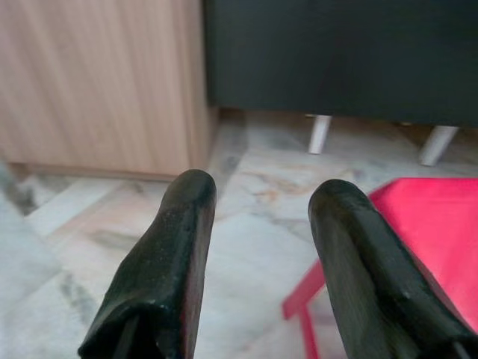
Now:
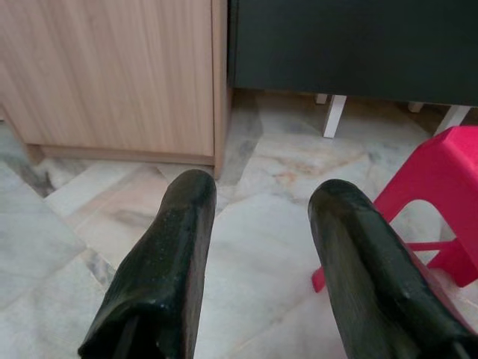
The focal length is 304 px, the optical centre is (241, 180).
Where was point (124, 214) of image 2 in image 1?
[102, 234]
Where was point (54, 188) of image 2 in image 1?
[35, 207]
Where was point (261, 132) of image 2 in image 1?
[246, 147]
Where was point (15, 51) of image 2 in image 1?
out of view
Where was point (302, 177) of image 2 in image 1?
[284, 196]
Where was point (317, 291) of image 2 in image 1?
[286, 318]
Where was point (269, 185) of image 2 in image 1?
[250, 204]
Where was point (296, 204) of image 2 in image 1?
[277, 225]
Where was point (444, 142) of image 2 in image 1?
[388, 196]
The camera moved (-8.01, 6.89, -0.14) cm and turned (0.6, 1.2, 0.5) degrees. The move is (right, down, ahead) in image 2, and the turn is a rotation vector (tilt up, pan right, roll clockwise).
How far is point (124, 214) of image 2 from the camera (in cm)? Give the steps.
Same point in image 1: (102, 234)
Lens distortion: small
With the camera's turn undone = (102, 234) rotated by (-0.6, -1.2, -0.5) degrees = (94, 239)
Parallax in x = 94 - 124 = -30 px
Pixels from centre = 94 - 241 = -147 px
Depth = (focal length × move right - pixels from centre × move ahead) / parallax = (304 × (-8.01) - (-147) × (-0.14)) / (-30) = (-2435.04 - 20.58) / (-30) = -2455.62 / (-30) = 81.9 cm
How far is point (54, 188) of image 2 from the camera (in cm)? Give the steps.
Same point in image 1: (35, 207)
Lens distortion: small
With the camera's turn undone = (35, 207) rotated by (-0.6, -1.2, -0.5) degrees = (26, 212)
Parallax in x = 26 - 54 = -28 px
Pixels from centre = 26 - 241 = -215 px
Depth = (focal length × move right - pixels from centre × move ahead) / parallax = (304 × (-8.01) - (-215) × (-0.14)) / (-28) = (-2435.04 - 30.1) / (-28) = -2465.14 / (-28) = 88.0 cm
